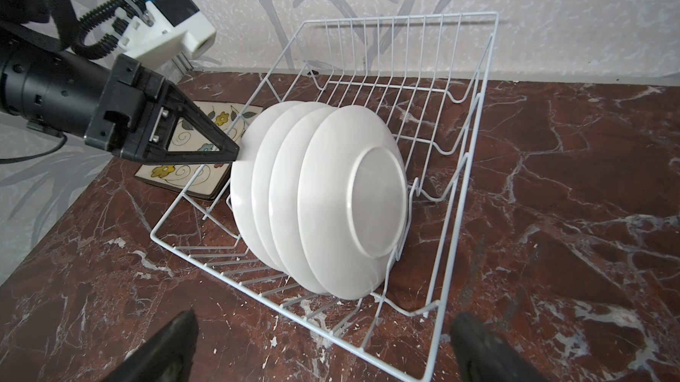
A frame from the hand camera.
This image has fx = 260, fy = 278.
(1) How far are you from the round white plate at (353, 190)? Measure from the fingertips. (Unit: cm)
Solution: Around 15.6 centimeters
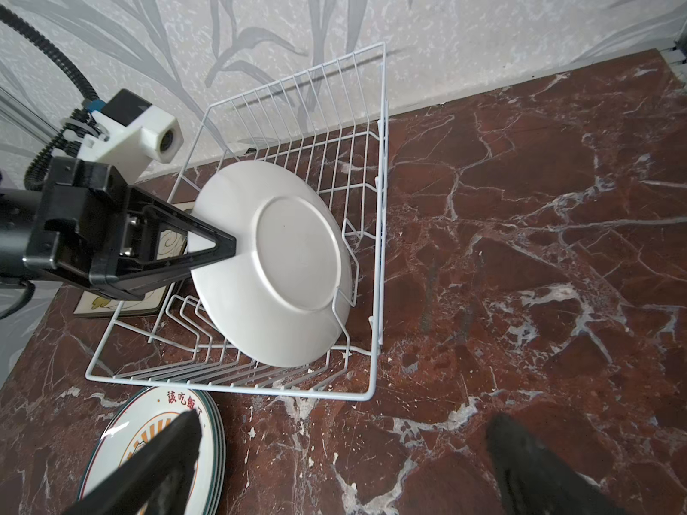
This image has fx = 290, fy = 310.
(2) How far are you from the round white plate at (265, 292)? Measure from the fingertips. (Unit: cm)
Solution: Around 17.8 centimeters
